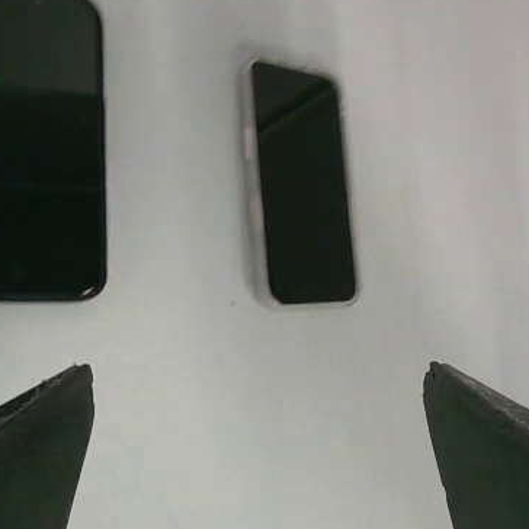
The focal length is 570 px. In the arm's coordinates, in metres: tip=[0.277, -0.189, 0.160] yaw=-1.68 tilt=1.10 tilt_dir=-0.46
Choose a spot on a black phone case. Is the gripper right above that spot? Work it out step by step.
Black phone case: pixel (15, 130)
Where the gripper would land: (85, 371)
Gap right in the picture ~ -0.036 m
Gap up in the picture ~ 0.108 m
Picture right, in the arm's axes = (cos(yaw), sin(yaw)) = (cos(-1.68), sin(-1.68)) = (-0.109, -0.994)
Picture up, in the arm's axes = (-sin(yaw), cos(yaw)) = (0.994, -0.109)
Move = gap right * picture right + gap up * picture up = -0.036 * (-0.109, -0.994) + 0.108 * (0.994, -0.109) = (0.111, 0.024) m
Target = tip + move = (0.277, -0.189) + (0.111, 0.024) = (0.388, -0.165) m
Distance to move = sqrt(0.111**2 + 0.024**2) = 0.114 m
Lined up (within 0.02 m)? 0.114 >= 0.02, so no
